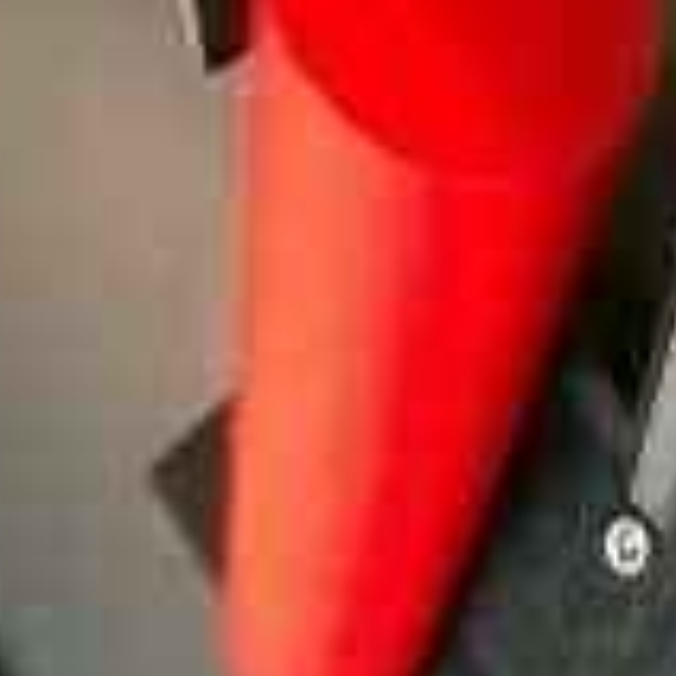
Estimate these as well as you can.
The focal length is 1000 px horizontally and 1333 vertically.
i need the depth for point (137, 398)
Roughly 12.3 inches.

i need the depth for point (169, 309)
Roughly 12.0 inches.

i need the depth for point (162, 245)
Roughly 12.0 inches.

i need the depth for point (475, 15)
Roughly 4.7 inches.

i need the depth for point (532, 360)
Roughly 5.5 inches.

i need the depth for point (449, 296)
Roughly 4.7 inches.

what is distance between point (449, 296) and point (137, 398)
Somewhere around 8.2 inches.

